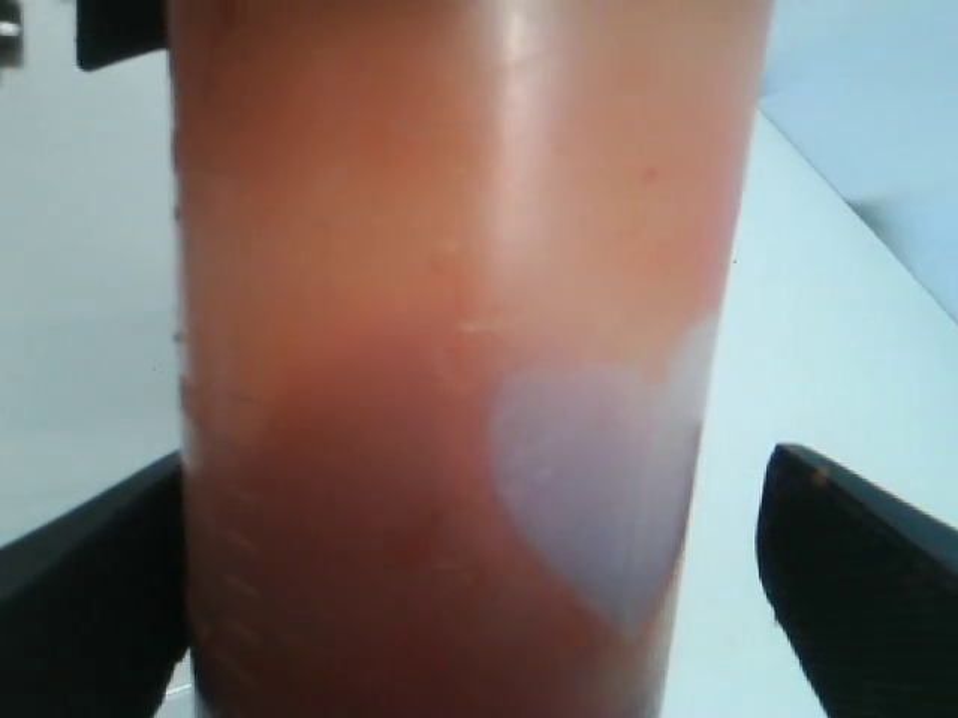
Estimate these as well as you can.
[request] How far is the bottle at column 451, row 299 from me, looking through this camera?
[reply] 70 mm
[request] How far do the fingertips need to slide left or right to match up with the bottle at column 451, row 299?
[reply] left: 4 mm
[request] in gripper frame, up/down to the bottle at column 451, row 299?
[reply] up: 52 mm
